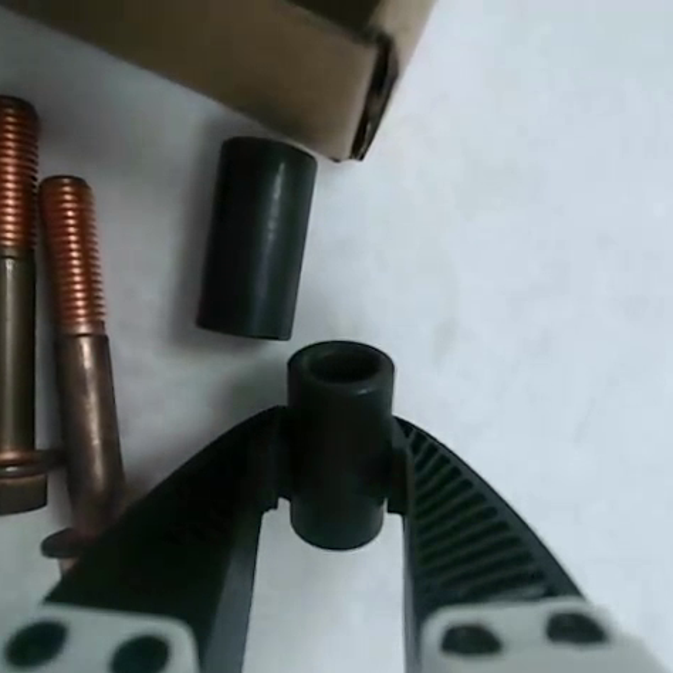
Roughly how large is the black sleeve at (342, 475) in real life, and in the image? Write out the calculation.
Actual size: about 3.9 cm
Opposite edges: (342, 341), (342, 550)
Apparent size = 550 - 341 = 209 px
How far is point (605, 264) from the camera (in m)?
0.134
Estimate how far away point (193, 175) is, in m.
0.127
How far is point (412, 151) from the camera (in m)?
0.129
